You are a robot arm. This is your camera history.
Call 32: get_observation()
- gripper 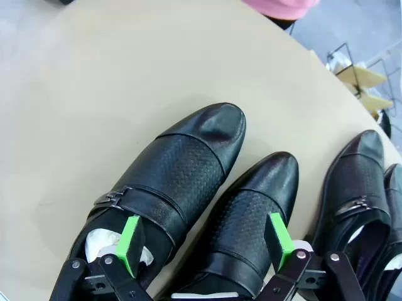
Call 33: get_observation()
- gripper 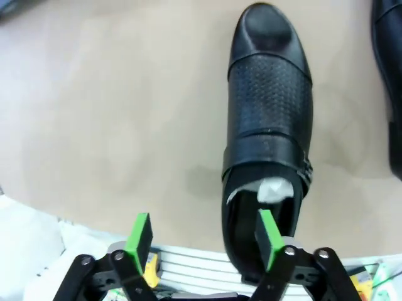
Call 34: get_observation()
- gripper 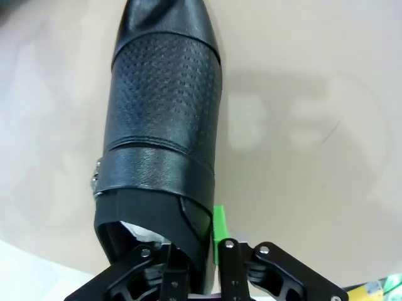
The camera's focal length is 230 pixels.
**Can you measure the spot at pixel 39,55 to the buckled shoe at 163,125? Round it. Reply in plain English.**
Close to 0.22 metres.

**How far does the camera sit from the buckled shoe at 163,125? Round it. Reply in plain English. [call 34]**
The depth is 0.11 metres.

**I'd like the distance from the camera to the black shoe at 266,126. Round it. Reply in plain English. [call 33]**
Close to 0.17 metres.

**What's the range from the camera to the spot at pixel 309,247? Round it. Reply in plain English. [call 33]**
It's roughly 0.26 metres from the lens.

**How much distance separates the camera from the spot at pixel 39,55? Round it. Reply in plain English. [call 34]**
Close to 0.20 metres.

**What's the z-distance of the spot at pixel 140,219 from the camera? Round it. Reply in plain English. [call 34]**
Around 0.10 metres.

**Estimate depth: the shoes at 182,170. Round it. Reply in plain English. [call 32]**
It's about 0.20 metres away.

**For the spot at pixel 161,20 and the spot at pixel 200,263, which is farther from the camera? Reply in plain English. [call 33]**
The spot at pixel 200,263 is the farther one.

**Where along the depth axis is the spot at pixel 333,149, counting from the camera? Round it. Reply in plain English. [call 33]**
Depth: 0.23 metres.

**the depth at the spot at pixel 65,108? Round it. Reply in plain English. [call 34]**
It's about 0.21 metres away.

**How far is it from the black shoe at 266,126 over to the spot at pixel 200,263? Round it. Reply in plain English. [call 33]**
Roughly 0.40 metres in a straight line.

